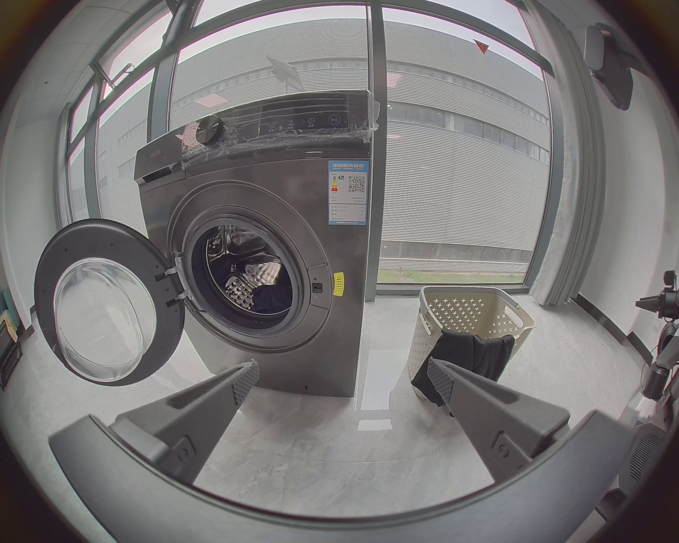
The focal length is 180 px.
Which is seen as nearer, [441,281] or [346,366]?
[346,366]

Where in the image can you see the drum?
(243, 275)

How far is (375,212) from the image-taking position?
91.6 centimetres

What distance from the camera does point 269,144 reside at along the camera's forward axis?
0.258 m

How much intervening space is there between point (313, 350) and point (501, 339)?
0.530m

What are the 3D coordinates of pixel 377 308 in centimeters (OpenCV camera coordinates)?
(22.4, 22.6, 108.2)

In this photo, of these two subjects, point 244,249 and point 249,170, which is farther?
point 244,249

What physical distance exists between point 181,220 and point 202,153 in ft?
0.551

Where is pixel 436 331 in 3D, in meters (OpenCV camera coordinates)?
(0.261, 0.162, 0.445)

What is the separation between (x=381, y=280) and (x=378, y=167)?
73.5cm

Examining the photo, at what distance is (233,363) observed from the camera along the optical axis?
1.766ft

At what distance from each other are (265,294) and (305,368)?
26.8 centimetres

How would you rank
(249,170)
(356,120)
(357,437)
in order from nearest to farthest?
(356,120), (249,170), (357,437)

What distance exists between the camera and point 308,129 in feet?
0.803

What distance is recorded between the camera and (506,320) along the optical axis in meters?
0.533

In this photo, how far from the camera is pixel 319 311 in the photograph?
41.2cm

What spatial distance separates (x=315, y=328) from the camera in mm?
434

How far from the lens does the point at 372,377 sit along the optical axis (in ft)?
2.178
